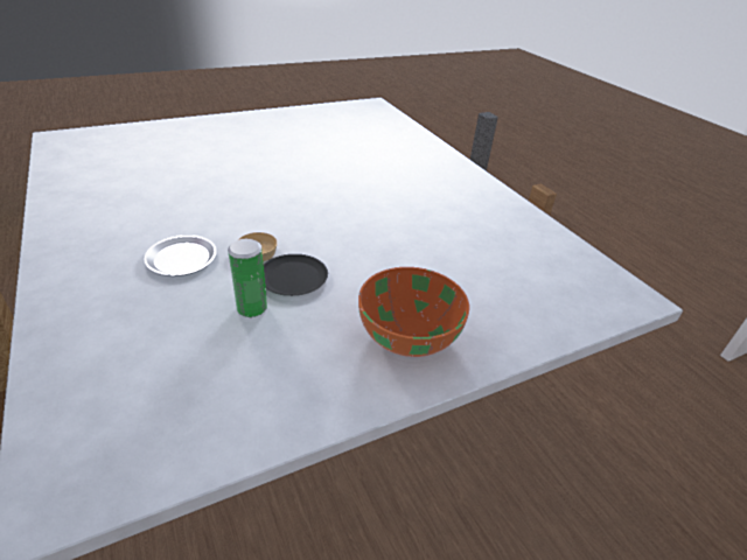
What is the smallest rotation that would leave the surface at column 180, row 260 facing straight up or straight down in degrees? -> 0°.
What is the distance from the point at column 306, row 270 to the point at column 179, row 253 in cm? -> 26.0 cm.
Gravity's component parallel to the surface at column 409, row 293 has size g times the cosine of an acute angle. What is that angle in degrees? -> 32°.
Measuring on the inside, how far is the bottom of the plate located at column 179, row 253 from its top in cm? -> 0.9 cm.
